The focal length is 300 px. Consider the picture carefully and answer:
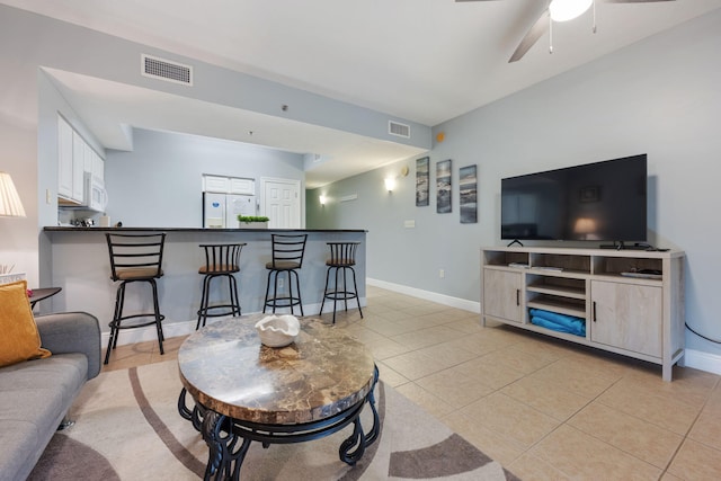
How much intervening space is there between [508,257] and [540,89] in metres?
1.92

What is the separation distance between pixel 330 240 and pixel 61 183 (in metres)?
2.79

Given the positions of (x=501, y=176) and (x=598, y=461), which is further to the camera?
(x=501, y=176)

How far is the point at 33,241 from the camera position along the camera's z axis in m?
2.33

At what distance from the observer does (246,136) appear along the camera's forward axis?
3941 mm

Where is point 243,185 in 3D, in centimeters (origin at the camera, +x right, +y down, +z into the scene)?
(-236, -112, 600)

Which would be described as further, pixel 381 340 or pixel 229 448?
pixel 381 340

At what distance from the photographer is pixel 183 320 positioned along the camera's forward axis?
10.1ft

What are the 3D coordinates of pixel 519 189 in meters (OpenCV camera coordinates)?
(1.75, -0.56, 3.26)

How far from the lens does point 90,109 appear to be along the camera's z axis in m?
3.12

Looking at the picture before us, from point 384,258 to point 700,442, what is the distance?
4.43 metres

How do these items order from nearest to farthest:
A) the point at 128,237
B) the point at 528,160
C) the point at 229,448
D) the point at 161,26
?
the point at 229,448, the point at 161,26, the point at 128,237, the point at 528,160

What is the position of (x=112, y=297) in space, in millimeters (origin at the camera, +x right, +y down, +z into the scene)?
(-2330, 539, 2781)

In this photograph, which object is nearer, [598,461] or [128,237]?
[598,461]

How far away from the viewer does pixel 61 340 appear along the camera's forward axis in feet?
5.16

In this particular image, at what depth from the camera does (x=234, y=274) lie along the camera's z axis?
11.1 feet

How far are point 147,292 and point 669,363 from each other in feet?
14.4

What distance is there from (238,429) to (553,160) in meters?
3.67

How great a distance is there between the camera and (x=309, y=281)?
387 centimetres

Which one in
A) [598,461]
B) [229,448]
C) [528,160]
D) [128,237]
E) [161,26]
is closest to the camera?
[229,448]

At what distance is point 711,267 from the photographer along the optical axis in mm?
2293

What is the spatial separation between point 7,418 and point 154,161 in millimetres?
5143

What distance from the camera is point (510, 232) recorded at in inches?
132
